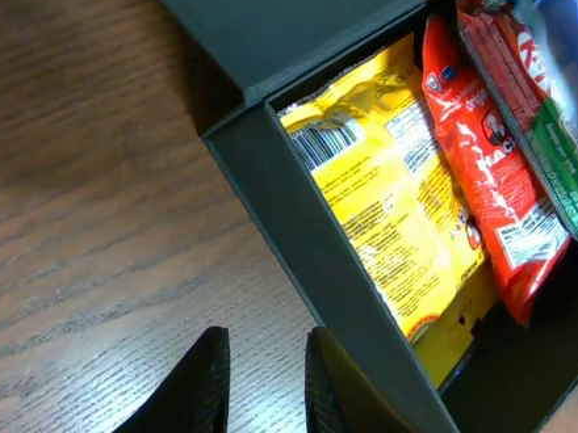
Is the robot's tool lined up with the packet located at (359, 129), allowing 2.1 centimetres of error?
no
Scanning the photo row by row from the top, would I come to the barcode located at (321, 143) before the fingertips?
yes
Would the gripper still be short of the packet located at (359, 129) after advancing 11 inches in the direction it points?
no
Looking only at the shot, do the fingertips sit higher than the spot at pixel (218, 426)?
yes
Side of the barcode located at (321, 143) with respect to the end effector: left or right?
right
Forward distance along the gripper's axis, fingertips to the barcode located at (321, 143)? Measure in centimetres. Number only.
10.7
